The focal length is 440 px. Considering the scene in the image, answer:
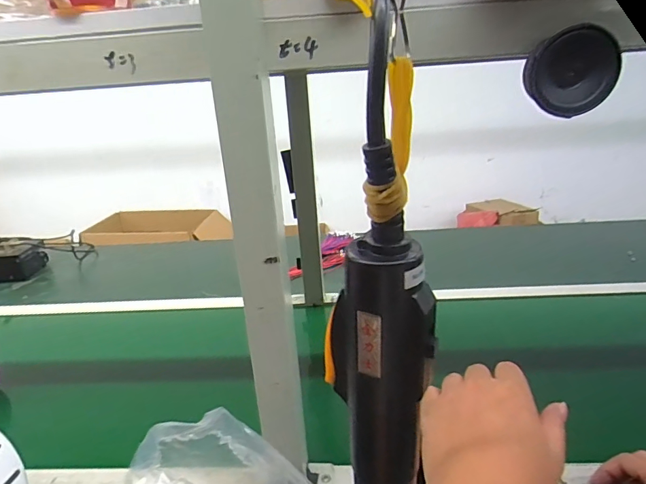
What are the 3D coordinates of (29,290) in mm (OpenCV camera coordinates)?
(-710, 118, 1053)

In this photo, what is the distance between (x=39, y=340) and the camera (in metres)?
1.185

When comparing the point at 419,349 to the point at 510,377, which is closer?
the point at 419,349

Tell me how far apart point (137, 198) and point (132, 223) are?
0.507 feet

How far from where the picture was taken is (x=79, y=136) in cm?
250.8

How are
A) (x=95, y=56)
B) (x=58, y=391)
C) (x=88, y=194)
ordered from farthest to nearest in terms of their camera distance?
(x=88, y=194)
(x=58, y=391)
(x=95, y=56)

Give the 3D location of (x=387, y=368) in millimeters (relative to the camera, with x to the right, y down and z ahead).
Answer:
(27, 53, 183)

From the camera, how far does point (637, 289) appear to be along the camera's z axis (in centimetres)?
86.3

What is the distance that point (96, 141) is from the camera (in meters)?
2.503

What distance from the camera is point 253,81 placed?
1.102 feet

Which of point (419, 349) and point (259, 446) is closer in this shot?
point (419, 349)

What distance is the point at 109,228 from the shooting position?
2594 mm

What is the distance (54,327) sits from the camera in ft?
3.908

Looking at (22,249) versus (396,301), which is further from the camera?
(22,249)

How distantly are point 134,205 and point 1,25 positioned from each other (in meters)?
2.398

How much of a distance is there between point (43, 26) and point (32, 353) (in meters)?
1.095

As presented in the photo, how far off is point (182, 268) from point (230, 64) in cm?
109.3

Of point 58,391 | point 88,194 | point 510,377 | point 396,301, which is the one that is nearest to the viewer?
point 396,301

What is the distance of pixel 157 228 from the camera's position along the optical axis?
255.9 cm

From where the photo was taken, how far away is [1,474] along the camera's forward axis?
371 millimetres

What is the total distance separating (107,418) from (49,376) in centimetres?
14.0

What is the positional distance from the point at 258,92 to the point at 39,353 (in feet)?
3.871

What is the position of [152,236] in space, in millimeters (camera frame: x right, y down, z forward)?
(-868, -29, 2217)
